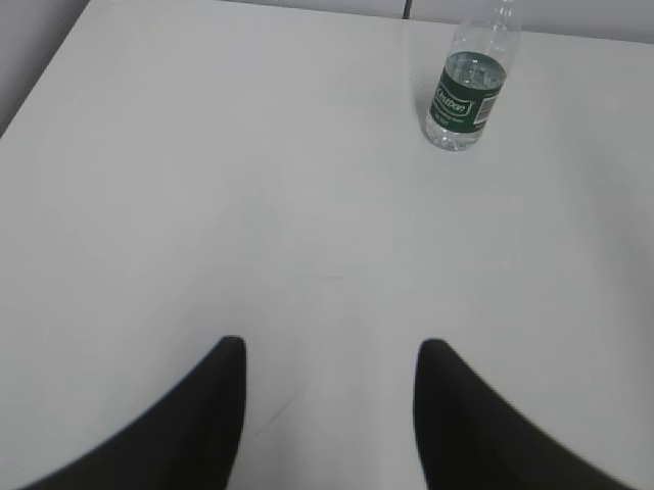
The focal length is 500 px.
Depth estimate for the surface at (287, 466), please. The surface at (287, 466) sits about 30.3 cm away.
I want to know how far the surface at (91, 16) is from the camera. Estimated at 60.3 cm.
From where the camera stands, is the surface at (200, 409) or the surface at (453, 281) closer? The surface at (200, 409).
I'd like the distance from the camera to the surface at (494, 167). About 49.2 cm.
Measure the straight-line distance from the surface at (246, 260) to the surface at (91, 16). 40.9 cm
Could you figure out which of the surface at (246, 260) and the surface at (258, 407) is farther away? The surface at (246, 260) is further away.
